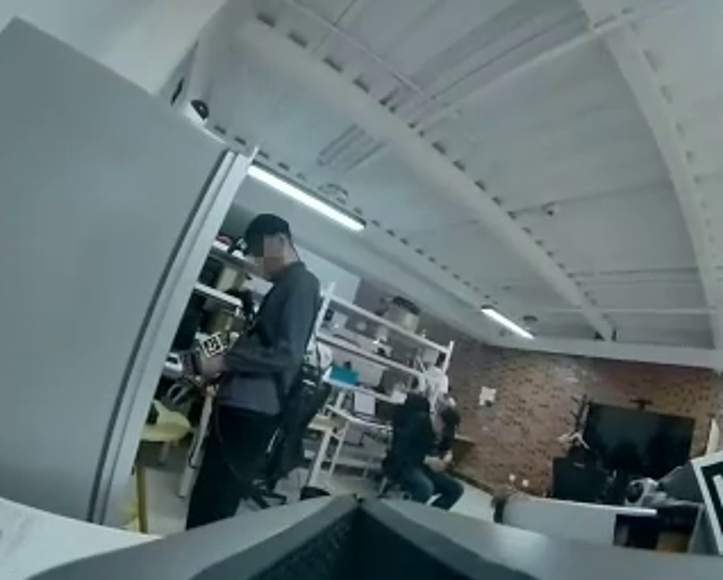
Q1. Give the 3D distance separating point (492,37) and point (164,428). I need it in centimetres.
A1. ~235.7cm

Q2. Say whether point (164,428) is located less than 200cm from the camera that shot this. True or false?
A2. True

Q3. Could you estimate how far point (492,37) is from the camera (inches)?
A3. I'd say 60.7in.

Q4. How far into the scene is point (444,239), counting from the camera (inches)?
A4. Estimated at 147.9in.

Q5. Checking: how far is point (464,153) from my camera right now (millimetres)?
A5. The depth is 2449mm.

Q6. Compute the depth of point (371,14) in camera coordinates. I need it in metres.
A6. Its depth is about 1.655m.

